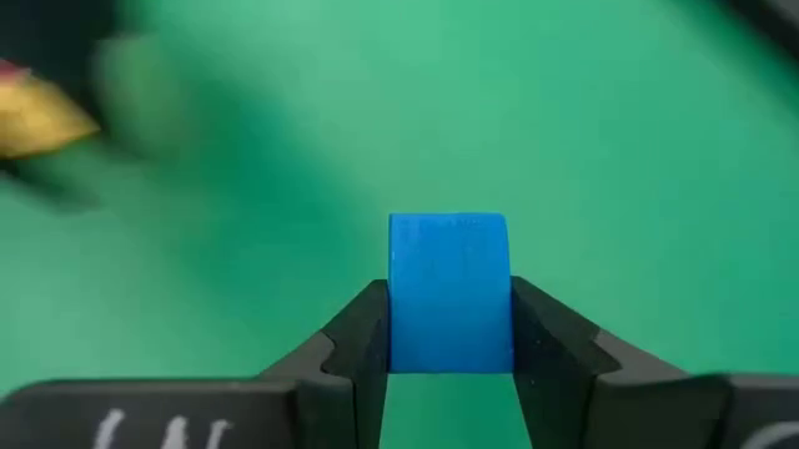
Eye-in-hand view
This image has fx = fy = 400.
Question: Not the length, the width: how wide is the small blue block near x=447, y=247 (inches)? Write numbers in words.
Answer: One inch.

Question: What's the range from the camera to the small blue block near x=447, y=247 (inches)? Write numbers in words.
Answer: Four inches.

